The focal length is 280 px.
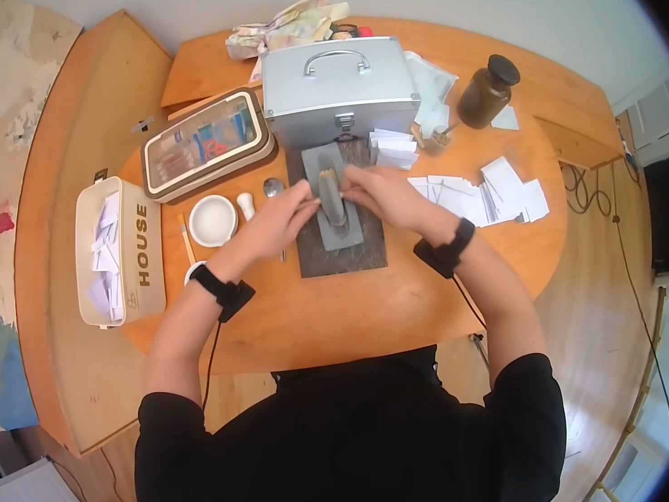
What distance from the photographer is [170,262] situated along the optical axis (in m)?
0.520

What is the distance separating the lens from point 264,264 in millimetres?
503

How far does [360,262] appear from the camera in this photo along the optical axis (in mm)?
464

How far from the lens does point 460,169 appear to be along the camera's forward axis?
50.5 cm

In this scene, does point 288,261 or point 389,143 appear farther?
point 288,261

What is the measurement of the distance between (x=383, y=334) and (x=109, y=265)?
0.585 m

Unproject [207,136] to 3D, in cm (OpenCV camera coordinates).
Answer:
(-23.9, -22.6, 46.5)

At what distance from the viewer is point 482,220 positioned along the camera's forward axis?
487mm

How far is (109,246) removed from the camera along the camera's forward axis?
1.349 feet

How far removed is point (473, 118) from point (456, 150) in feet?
0.289

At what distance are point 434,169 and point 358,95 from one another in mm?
226

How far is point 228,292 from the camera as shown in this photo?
1.314 feet

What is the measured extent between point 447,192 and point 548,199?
0.299 meters

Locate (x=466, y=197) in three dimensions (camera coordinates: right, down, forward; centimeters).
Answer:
(24.0, -9.5, 45.3)

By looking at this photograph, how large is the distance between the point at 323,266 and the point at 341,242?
0.071 metres

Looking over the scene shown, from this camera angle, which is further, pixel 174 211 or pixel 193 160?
pixel 174 211

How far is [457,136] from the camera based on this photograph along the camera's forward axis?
19.76 inches

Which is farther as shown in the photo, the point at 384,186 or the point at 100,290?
the point at 100,290

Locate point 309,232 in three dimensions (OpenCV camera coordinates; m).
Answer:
(-0.042, -0.030, 0.463)

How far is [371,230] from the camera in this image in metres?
0.462

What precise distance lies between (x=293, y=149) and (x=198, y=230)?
0.777 ft
